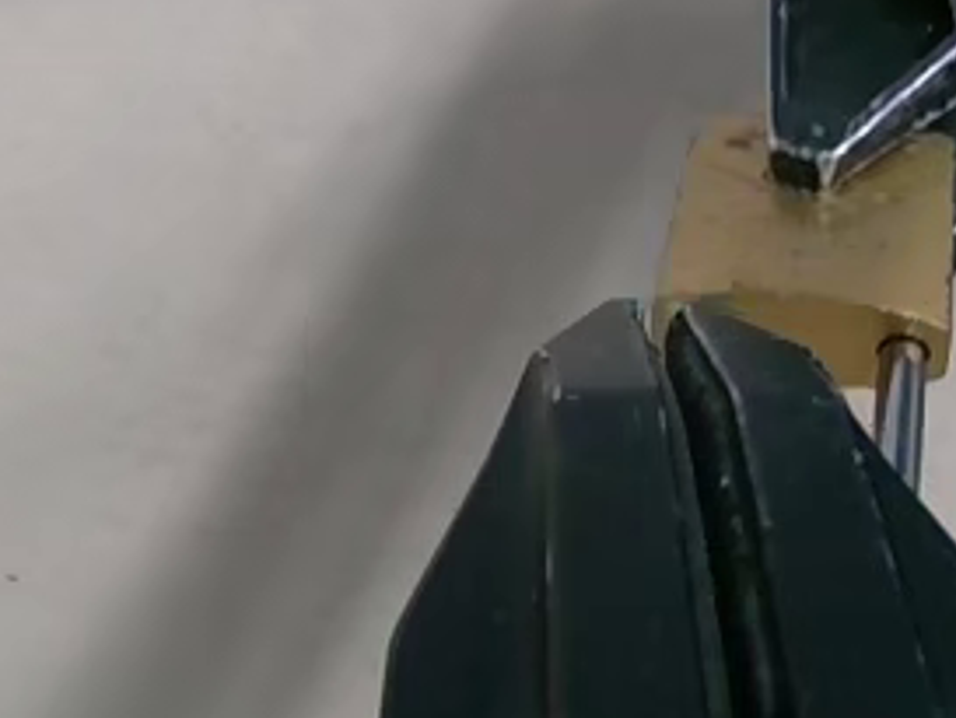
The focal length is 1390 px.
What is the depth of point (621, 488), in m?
0.071
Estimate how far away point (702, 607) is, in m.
0.066
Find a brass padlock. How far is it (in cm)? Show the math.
Pixel: (803, 250)
Edge pixels: (666, 245), (953, 266)
Span in pixels = √((953 - 666)² + (266 - 245)²) = 288 px
Real span ≈ 2.2 cm
Distance from the camera = focal length × real span / span in pixels = 1390 × 2.2 / 288 = 10.6 cm
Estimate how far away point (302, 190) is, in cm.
25.9
